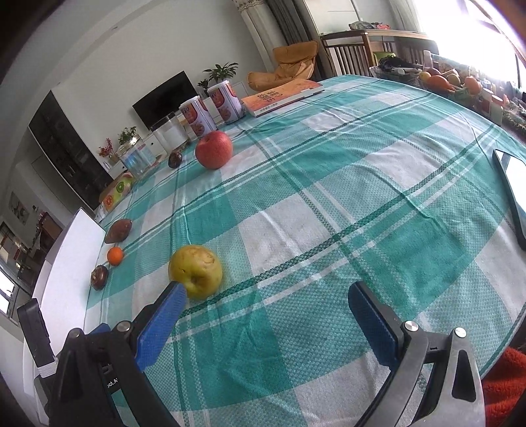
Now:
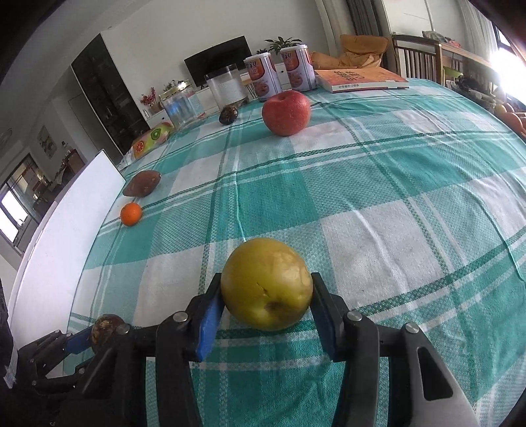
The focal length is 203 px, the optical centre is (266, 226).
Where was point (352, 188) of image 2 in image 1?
[260, 196]
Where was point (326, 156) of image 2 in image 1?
[244, 177]
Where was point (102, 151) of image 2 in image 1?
[81, 210]
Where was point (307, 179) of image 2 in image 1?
[230, 199]
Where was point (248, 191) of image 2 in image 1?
[192, 218]
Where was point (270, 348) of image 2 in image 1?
[214, 311]
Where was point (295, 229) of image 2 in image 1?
[223, 235]
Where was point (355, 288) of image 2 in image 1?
[261, 260]
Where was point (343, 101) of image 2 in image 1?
[263, 123]
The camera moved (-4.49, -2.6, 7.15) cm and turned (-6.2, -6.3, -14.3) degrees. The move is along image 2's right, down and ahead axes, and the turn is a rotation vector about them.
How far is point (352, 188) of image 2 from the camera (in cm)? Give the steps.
Match in image 1: (260, 196)
Lens distortion: too large to triangulate
Estimated depth ≈ 16.6 cm
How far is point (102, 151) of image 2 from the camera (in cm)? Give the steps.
Match in image 1: (81, 210)
Lens distortion: too large to triangulate
Estimated depth ≈ 29.4 cm
